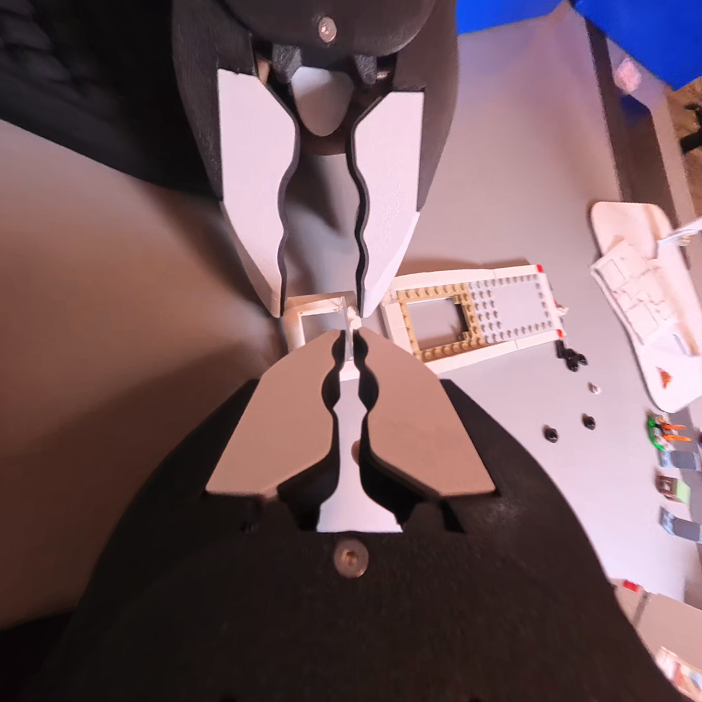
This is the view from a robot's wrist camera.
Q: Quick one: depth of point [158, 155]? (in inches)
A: Roughly 5.4 inches.
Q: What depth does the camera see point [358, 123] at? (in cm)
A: Approximately 11.1 centimetres.
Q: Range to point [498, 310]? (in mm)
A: I'd say 219 millimetres.
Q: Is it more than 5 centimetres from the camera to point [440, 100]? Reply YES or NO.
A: YES
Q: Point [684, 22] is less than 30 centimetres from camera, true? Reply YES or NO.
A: NO
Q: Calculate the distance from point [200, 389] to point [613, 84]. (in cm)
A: That's roughly 61.4 centimetres.
